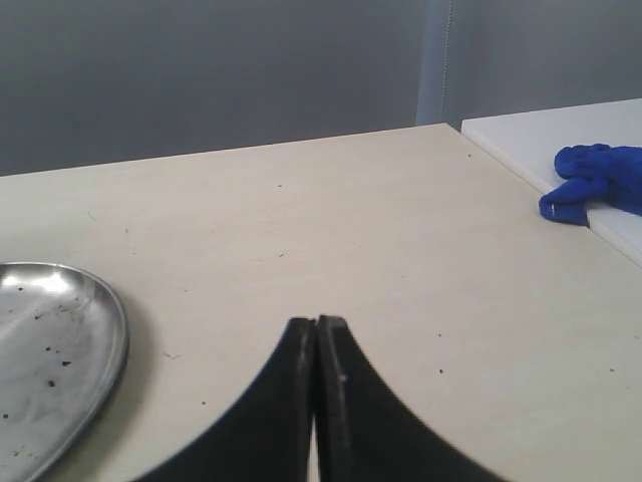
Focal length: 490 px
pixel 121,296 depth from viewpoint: 16.5 in.
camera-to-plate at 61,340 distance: 14.7 in.
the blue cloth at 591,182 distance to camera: 19.1 in.
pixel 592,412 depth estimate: 12.2 in.
